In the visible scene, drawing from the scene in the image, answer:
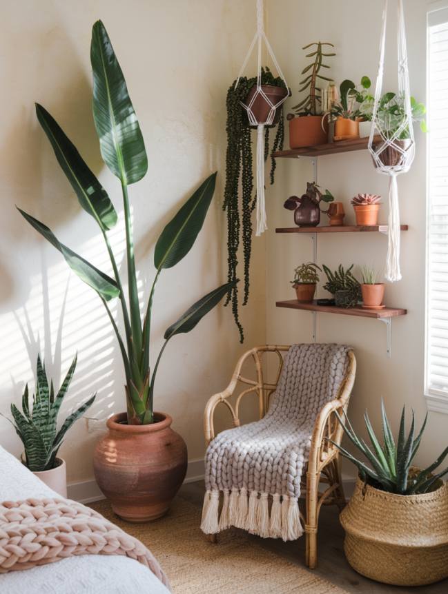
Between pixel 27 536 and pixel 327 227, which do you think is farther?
pixel 327 227

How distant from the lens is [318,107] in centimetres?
319

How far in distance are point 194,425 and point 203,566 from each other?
3.25 feet

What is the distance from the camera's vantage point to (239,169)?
11.4 ft

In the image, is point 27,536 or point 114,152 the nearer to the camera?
point 27,536

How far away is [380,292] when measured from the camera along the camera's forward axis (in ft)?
9.58

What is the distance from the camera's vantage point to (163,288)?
3.41 metres

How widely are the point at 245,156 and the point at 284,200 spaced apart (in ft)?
1.12

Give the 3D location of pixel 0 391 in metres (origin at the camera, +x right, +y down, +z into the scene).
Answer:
(-1.01, 0.42, 3.00)

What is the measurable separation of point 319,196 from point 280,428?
1.12 metres

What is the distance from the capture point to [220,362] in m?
3.64

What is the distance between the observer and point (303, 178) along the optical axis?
343cm

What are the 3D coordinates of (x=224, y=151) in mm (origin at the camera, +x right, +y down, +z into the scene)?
(4, -778, 3547)

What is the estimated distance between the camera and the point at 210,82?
11.4 feet

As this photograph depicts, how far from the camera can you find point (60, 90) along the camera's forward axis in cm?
306

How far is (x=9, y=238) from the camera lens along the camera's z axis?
2982 mm

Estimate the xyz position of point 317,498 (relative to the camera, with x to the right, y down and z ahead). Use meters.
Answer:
(0.40, 0.87, 2.85)

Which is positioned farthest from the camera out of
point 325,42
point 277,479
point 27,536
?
point 325,42

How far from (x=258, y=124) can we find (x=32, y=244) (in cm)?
124

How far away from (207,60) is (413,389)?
195 centimetres

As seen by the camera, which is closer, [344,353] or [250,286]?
[344,353]

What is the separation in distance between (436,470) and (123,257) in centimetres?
174

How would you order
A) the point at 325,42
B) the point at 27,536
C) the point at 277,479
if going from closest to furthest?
1. the point at 27,536
2. the point at 277,479
3. the point at 325,42
